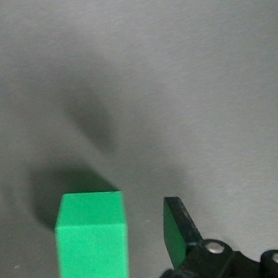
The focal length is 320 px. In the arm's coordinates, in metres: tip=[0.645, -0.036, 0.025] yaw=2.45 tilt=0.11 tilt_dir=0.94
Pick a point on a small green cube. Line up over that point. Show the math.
Small green cube: at (92, 238)
Where the gripper would land: (75, 221)
Gap right in the image ≈ 0.008 m
Gap up in the image ≈ -0.004 m
Image right, in the arm's axes = (cos(yaw), sin(yaw)) = (cos(2.45), sin(2.45)) = (-0.770, 0.638)
Image up, in the arm's axes = (-sin(yaw), cos(yaw)) = (-0.638, -0.770)
Move = gap right · image right + gap up · image up = 0.008 · (-0.770, 0.638) + (-0.004) · (-0.638, -0.770) = (-0.004, 0.008) m
New position = tip + move = (0.645, -0.036) + (-0.004, 0.008) = (0.641, -0.028) m
Distance to move = √((-0.004)² + 0.008²) = 0.009 m
Lined up before moving (within 0.02 m)? 0.009 < 0.02, so yes
